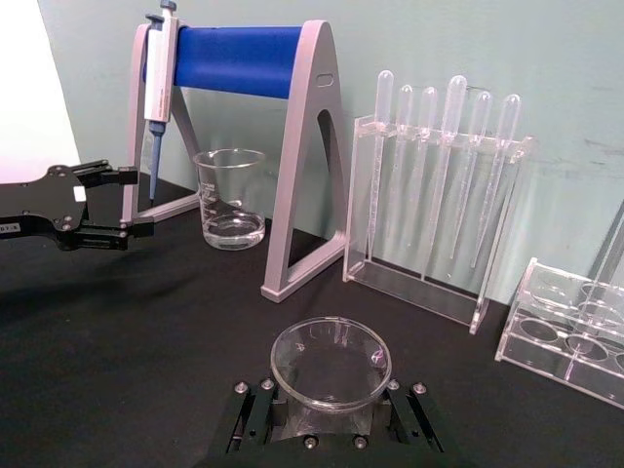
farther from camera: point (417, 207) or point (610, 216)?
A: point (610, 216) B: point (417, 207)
B
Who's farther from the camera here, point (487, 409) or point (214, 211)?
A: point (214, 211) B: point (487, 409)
A
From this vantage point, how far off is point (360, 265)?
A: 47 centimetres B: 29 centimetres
A
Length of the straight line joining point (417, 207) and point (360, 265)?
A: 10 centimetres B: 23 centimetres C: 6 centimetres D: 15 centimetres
A
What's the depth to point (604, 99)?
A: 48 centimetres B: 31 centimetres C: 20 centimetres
B
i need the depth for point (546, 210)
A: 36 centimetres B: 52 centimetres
A
